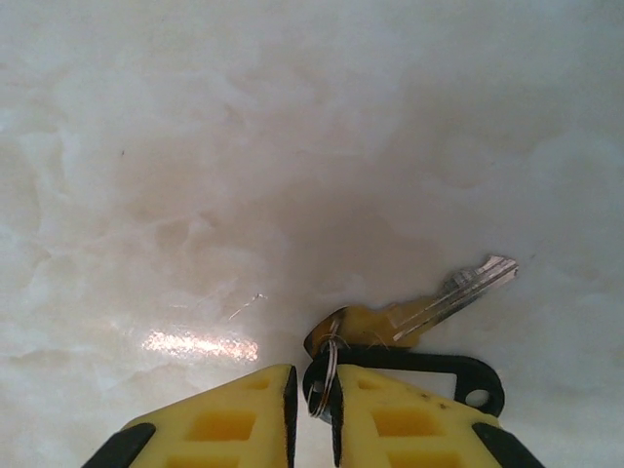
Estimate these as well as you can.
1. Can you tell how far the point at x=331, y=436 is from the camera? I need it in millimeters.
~103 millimeters
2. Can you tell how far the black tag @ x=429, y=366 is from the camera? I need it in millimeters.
~92 millimeters
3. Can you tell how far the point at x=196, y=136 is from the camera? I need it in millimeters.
~91 millimeters
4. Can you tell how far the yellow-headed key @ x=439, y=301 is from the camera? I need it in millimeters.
~90 millimeters
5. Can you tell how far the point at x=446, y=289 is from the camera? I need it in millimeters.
~89 millimeters
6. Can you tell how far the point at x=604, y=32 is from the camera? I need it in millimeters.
~74 millimeters
